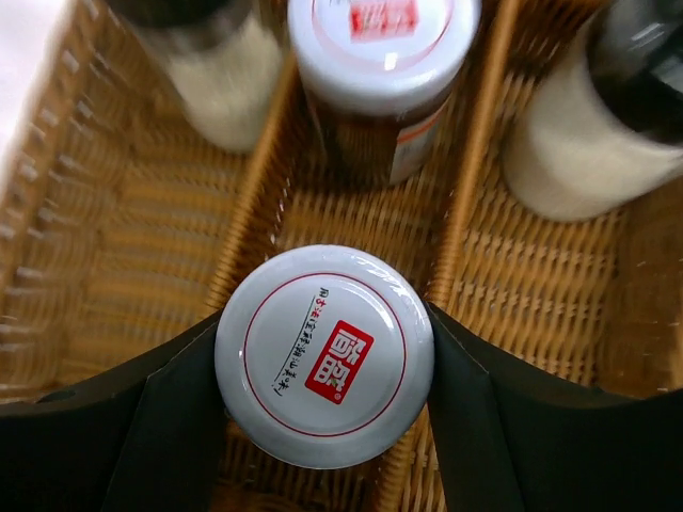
In the real world, how wide is the white-lidded jar at pixel column 326, row 338? Give it in millimeters. A rough figure will do. ~55 millimeters
From where this photo was taken, how far away is the white-lidded jar at pixel column 326, row 338? Give it in millimeters. A rough figure will do. ~102 millimeters
